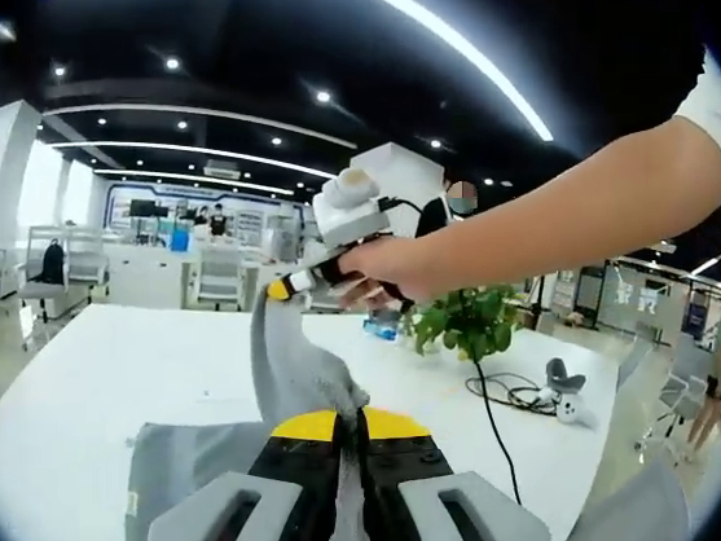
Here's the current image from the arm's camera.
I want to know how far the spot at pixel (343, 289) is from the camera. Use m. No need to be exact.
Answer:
0.33 m
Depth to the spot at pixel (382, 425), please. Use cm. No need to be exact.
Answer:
9 cm
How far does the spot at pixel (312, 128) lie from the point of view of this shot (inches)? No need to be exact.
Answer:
145 in
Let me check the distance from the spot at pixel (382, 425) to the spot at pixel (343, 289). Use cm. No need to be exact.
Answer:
25 cm
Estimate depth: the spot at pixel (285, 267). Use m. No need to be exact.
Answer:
2.91 m
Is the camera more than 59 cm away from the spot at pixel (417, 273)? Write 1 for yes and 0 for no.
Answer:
0
